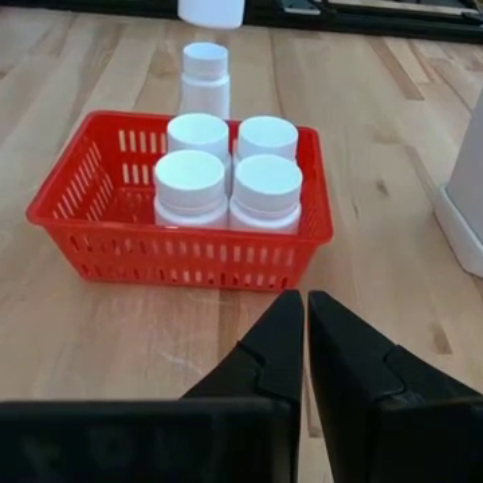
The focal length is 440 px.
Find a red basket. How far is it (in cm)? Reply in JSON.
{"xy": [91, 205], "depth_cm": 27.5}
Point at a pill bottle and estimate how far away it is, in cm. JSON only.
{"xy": [189, 203], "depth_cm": 22.1}
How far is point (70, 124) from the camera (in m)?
0.380
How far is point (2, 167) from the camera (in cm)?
32.7
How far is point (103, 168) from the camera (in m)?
0.296
